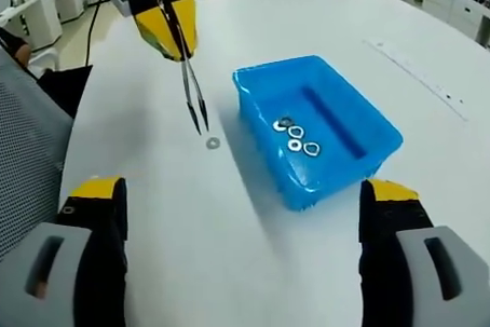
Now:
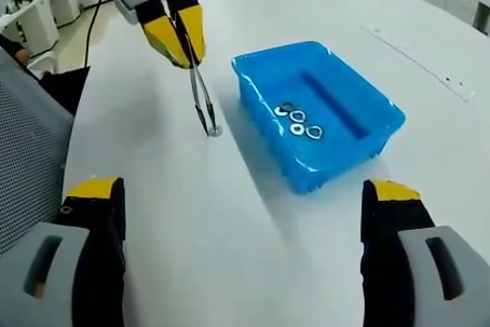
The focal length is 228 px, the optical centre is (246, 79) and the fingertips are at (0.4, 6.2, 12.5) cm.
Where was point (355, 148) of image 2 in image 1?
[352, 167]
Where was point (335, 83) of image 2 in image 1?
[334, 100]
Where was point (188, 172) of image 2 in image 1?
[184, 183]
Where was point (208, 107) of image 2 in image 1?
[200, 105]
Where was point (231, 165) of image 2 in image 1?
[227, 179]
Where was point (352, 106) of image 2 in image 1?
[351, 124]
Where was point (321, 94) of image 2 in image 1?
[320, 110]
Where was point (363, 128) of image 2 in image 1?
[360, 147]
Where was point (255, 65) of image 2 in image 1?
[256, 78]
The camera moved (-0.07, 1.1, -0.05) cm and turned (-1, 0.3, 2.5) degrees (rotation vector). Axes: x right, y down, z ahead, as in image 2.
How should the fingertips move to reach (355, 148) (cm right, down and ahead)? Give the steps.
Same point in image 1: (352, 167)
Lens distortion: too large to triangulate
Depth by eye ≈ 15.7 cm
Right of the camera ≈ 8.4 cm
Down from the camera ≈ 5.3 cm
From the fingertips = (right, down, depth) − fingertips = (8.4, 5.3, 15.7) − (0.4, 6.2, 12.5) = (8.0, -0.9, 3.2) cm
Between the fingers? no
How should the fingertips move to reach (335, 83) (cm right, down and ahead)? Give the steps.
Same point in image 1: (334, 100)
Lens distortion: small
Without the rotation = (334, 100) rotated by (1, -0.3, -2.5) degrees = (333, 92)
Shift in y = 92 − 83 = 9 px, too small to triangulate
Depth by eye ≈ 26.9 cm
Right of the camera ≈ 11.0 cm
Down from the camera ≈ 0.5 cm
From the fingertips = (right, down, depth) − fingertips = (11.0, 0.5, 26.9) − (0.4, 6.2, 12.5) = (10.6, -5.7, 14.4) cm
Between the fingers? no
